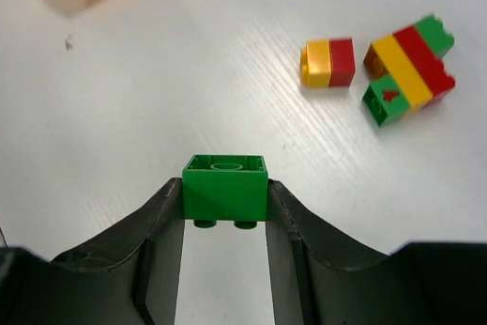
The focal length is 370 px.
> the green brick at (385, 100), width
Best guess: 31 mm.
